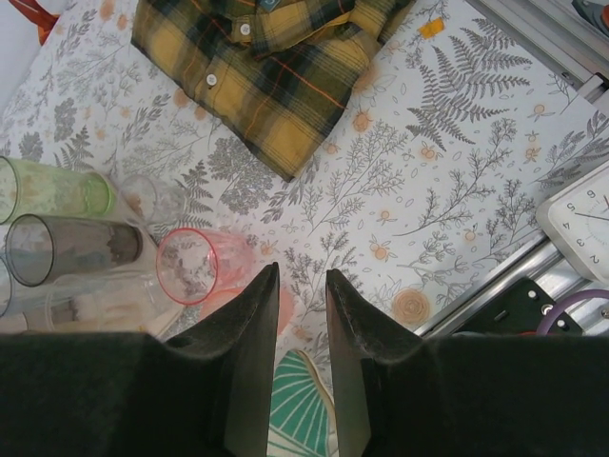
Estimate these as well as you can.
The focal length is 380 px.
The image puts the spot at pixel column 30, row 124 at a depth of 62.6 centimeters.
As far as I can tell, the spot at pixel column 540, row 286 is 35.3 centimeters from the camera.
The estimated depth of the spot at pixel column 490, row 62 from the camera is 37.0 centimeters.
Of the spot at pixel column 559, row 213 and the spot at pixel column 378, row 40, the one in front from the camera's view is the spot at pixel column 559, row 213.
